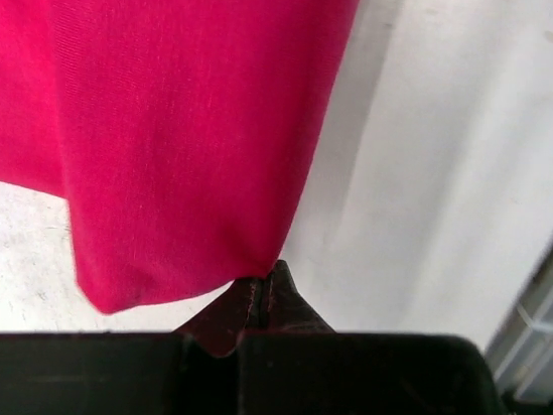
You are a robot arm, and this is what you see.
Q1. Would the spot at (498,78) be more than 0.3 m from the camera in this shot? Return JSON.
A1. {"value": false}

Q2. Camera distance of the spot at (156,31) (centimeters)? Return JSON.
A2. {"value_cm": 12.1}

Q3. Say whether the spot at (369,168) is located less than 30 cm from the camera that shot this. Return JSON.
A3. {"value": true}

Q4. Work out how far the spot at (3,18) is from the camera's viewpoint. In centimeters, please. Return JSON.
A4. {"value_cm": 12.6}

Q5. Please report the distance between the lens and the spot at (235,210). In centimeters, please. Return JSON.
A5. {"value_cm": 14.3}

